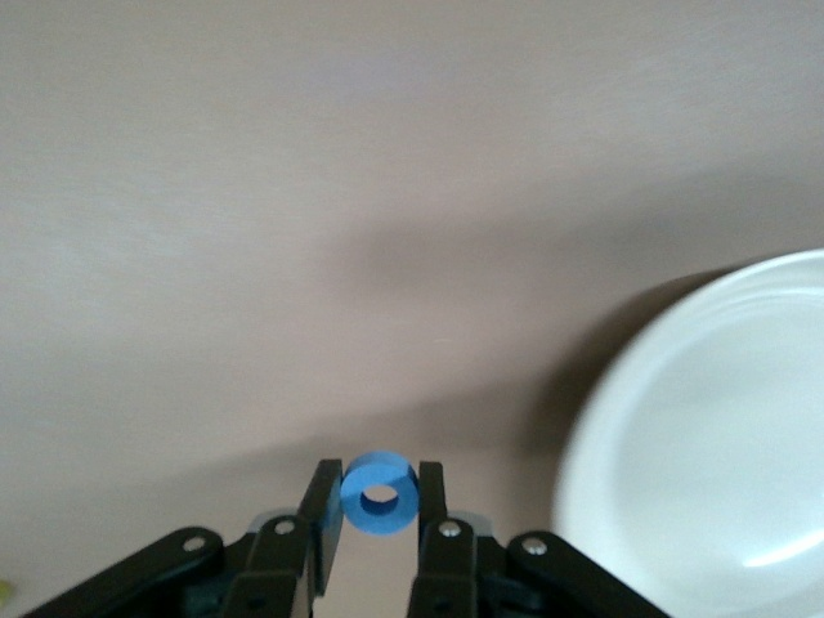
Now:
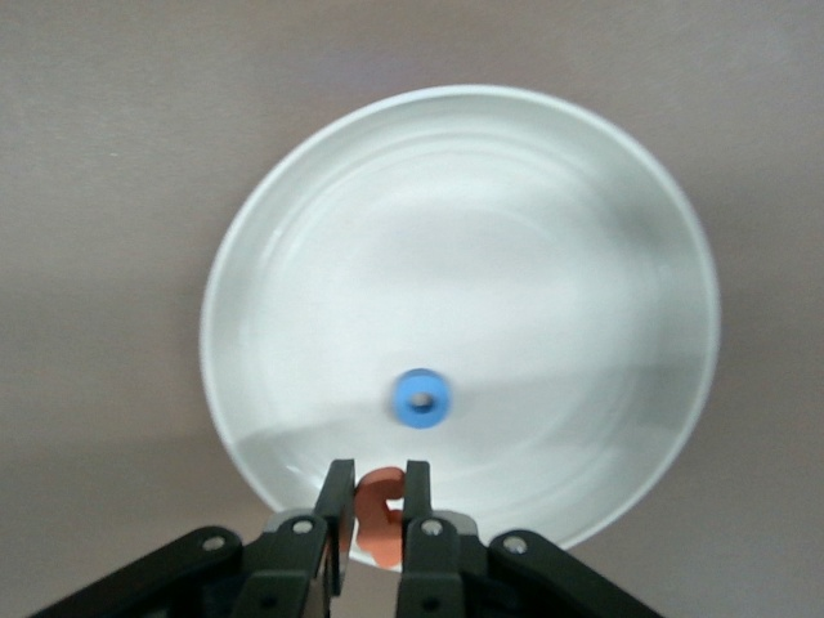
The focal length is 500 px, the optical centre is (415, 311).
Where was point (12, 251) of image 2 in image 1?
[340, 439]
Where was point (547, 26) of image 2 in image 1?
out of view
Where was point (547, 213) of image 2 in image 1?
out of view
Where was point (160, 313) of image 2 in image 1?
[474, 479]
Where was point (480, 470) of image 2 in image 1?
[791, 597]
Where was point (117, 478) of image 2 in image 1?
out of view
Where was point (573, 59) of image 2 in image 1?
out of view
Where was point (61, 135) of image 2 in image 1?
[388, 331]
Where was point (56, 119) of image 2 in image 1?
[384, 317]
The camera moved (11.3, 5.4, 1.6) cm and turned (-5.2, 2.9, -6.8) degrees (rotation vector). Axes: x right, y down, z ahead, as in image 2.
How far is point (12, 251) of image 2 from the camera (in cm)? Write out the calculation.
Same point in image 1: (340, 439)
Lens distortion: small
Without the rotation = (340, 439) rotated by (5.2, -2.9, 6.8) degrees = (304, 382)
Parallax in x = 304 - 12 = 292 px
Pixels from centre = 304 - 415 = -111 px
Depth = (focal length * move right - pixels from centre * move ahead) / parallax = (500 * 11.3 - (-111) * 1.6) / 292 = (5650 - (-177.6)) / 292 = 5827.6 / 292 = 20.0 cm
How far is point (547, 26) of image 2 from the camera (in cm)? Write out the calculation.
Same point in image 1: out of view, so can't triangulate
Depth by eye ~ 18.7 cm
